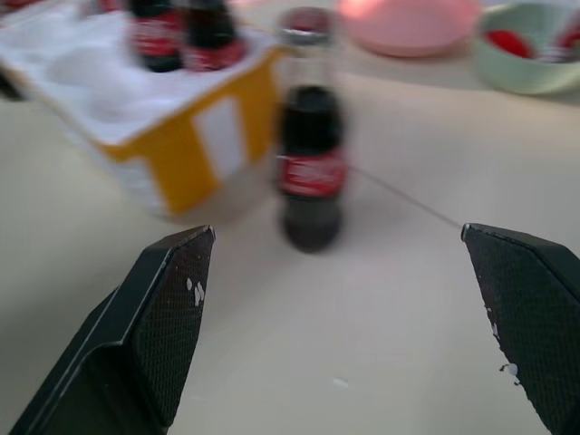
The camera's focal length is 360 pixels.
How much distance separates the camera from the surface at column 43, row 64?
11.4 in
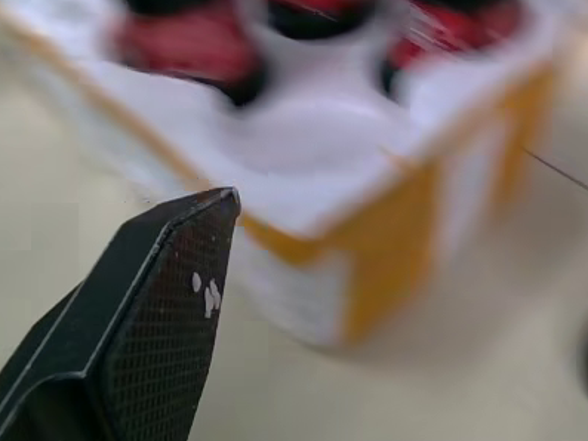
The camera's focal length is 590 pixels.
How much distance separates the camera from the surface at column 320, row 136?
7.6 in
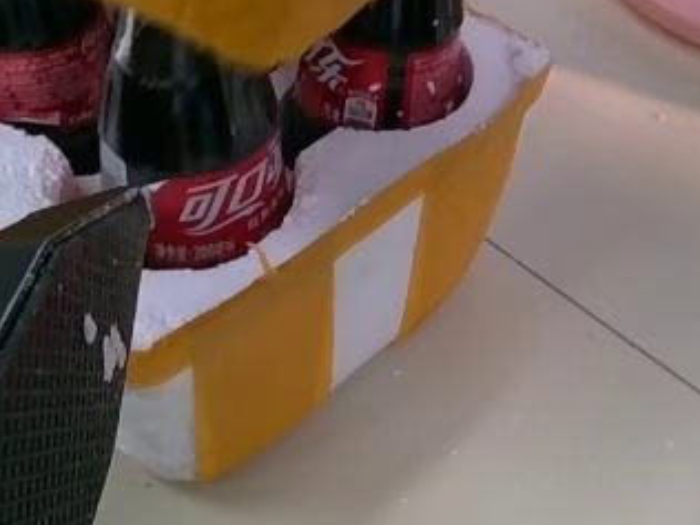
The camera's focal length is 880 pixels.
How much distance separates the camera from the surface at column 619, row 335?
12.2 in
